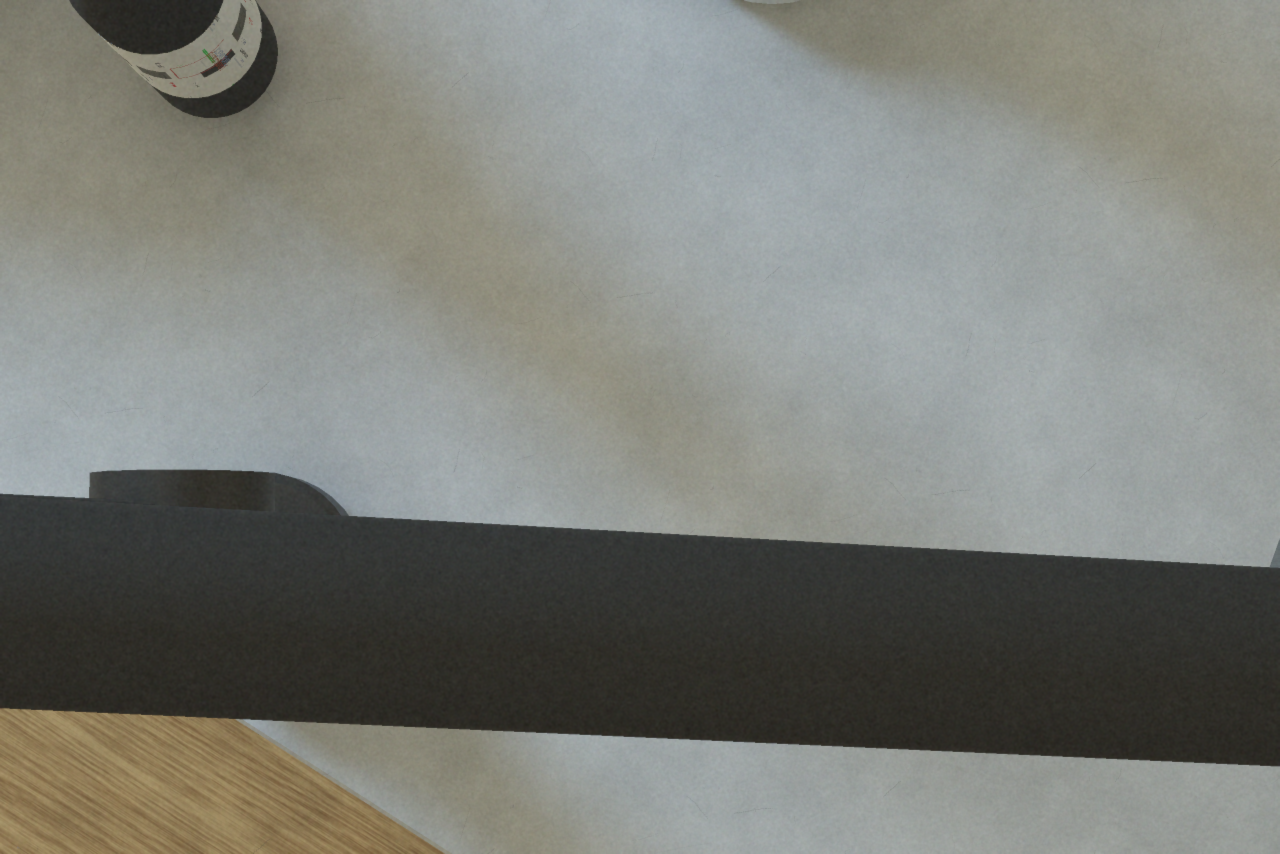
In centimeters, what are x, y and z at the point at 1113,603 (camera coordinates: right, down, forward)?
(11.8, 4.4, 50.6)

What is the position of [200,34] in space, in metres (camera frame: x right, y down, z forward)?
(-0.175, -0.156, 0.811)

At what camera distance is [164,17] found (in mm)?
781

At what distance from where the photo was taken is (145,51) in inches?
31.77

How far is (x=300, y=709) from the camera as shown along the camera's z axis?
0.491 metres

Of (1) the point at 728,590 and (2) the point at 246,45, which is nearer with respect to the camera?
(1) the point at 728,590

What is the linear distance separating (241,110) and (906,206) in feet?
1.002

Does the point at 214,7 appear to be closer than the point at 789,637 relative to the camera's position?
No

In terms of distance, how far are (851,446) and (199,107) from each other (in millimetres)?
328

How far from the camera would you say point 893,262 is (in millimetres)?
921

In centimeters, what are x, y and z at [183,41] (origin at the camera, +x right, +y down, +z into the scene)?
(-18.1, -15.3, 80.6)

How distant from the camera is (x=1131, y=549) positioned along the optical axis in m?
0.912

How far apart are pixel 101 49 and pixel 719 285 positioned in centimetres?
30.2

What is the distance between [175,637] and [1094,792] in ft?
1.773

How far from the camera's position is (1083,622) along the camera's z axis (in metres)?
0.502

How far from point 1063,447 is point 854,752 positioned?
166mm

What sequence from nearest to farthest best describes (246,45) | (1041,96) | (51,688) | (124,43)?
(51,688) < (124,43) < (246,45) < (1041,96)

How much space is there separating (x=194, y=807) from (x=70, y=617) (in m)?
1.220

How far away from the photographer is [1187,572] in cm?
51.9

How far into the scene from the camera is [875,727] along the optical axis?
0.503 meters

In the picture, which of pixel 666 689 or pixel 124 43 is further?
pixel 124 43

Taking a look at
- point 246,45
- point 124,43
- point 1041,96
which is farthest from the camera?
point 1041,96

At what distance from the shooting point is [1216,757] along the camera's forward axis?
0.517 metres
